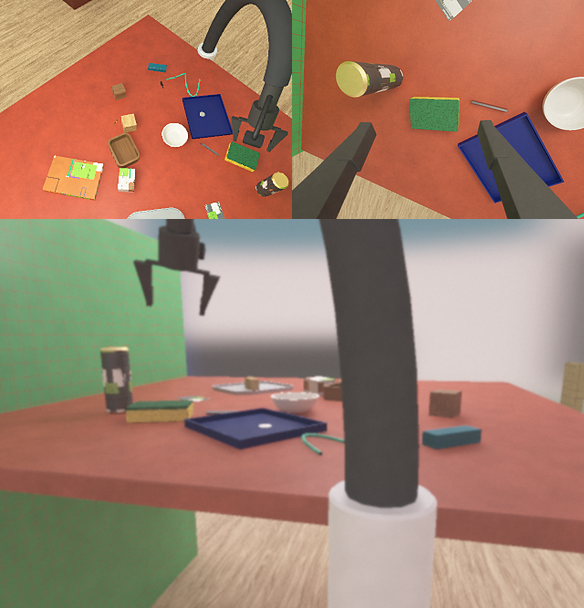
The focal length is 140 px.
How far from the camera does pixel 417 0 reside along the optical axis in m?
0.277

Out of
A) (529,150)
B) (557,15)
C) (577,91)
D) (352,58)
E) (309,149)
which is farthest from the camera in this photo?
(309,149)

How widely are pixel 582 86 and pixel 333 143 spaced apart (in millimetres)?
628

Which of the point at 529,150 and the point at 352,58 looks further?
the point at 352,58

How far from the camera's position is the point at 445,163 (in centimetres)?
36.6

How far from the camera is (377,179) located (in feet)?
1.398

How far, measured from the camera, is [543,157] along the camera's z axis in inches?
12.32

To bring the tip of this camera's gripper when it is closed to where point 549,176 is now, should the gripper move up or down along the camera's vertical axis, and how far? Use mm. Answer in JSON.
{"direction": "down", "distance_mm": 141}

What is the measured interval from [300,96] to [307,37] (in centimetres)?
16.2

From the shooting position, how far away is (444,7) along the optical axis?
10.67 inches

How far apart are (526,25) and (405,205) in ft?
6.012

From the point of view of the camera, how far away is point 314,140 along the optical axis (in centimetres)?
43.0

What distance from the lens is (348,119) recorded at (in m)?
0.385

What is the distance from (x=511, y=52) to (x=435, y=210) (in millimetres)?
469

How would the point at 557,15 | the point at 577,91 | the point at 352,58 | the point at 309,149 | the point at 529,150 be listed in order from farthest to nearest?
the point at 309,149 → the point at 352,58 → the point at 529,150 → the point at 577,91 → the point at 557,15

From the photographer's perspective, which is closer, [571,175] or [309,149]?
[571,175]

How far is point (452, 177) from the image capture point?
1.230ft

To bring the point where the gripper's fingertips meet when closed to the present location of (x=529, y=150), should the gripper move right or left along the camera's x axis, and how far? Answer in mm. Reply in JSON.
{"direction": "right", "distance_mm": 220}

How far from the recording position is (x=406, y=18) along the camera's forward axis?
289mm

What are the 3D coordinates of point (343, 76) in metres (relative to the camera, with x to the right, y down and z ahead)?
(-0.140, -0.049, 0.202)

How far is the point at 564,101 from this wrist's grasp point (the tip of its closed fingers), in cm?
30.7

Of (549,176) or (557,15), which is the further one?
(549,176)

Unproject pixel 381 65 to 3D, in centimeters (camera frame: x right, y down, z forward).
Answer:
(-10.5, -8.0, 25.2)

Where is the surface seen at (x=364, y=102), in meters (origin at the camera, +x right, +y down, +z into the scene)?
(-0.193, -0.019, 0.361)

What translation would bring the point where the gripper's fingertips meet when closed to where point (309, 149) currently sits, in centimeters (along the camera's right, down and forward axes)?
(-40.6, 11.2, 32.4)

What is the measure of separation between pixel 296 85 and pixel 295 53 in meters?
0.083

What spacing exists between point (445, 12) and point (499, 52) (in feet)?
0.443
